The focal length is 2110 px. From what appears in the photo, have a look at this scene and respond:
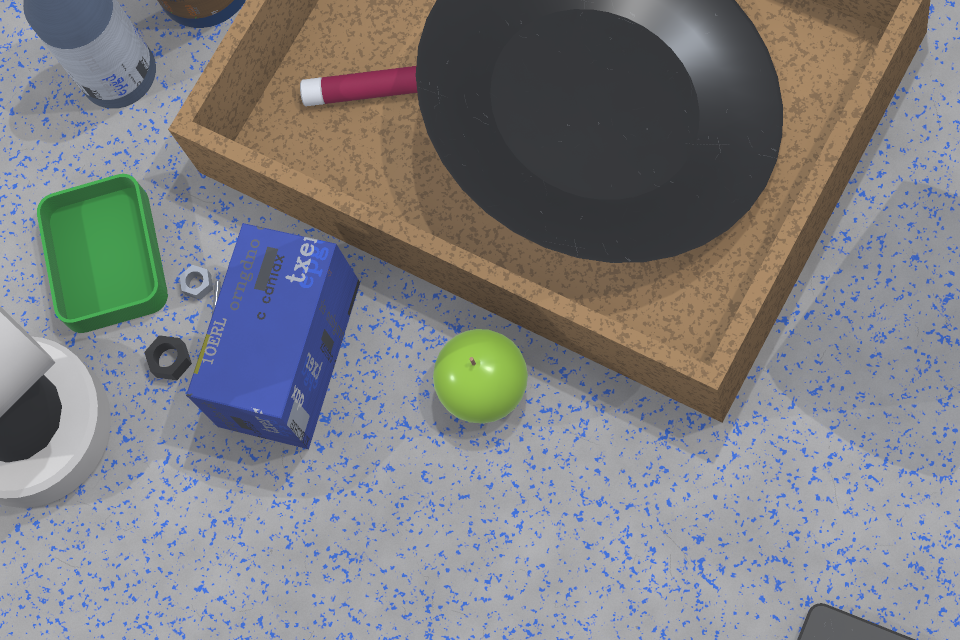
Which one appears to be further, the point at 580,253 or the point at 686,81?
the point at 686,81

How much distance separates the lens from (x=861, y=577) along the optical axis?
1.293 m

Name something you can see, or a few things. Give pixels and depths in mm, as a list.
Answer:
- plate [602, 118]: 1379 mm
- box [274, 336]: 1317 mm

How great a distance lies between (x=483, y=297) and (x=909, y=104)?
30.9 cm

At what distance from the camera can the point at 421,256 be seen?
4.395 feet

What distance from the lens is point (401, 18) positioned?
1457 millimetres

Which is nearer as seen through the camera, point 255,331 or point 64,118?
point 255,331

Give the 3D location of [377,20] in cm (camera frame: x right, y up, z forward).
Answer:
(-7.1, 20.8, 145.9)

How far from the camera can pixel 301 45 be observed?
4.796ft

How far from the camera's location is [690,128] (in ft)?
4.559

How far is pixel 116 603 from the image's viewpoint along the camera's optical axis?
1359 millimetres

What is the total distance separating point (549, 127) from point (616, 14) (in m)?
0.102

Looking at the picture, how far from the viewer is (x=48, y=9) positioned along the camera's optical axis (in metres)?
1.349

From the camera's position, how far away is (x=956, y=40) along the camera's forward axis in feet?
4.572

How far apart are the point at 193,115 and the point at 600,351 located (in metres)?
0.309

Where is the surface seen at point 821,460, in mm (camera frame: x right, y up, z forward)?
(214, -88, 1320)

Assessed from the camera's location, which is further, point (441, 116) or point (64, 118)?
point (64, 118)

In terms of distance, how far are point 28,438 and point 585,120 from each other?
1.354 feet
